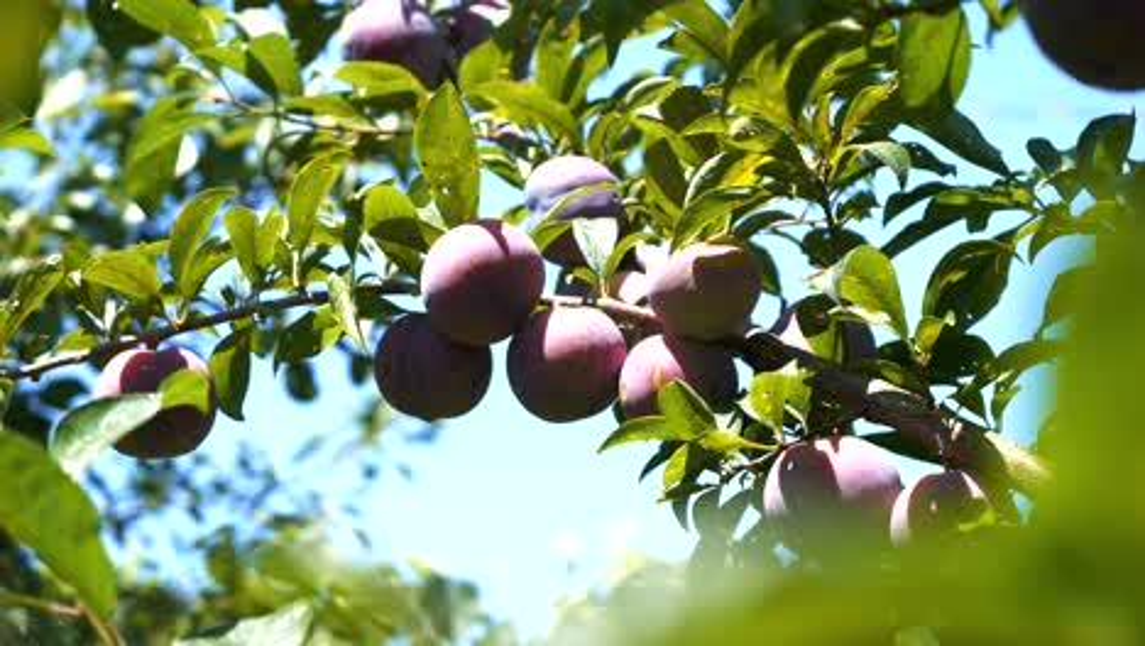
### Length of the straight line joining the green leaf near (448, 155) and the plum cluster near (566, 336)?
Around 0.084 meters, point to point.

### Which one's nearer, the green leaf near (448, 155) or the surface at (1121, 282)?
The surface at (1121, 282) is closer to the camera.

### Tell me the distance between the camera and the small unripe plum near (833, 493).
Its depth is about 0.844 meters.

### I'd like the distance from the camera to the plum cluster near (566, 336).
It's about 0.913 meters away.

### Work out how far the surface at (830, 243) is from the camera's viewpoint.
Somewhere near 0.949 meters.

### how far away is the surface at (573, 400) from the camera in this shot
I'd estimate 0.930 meters.

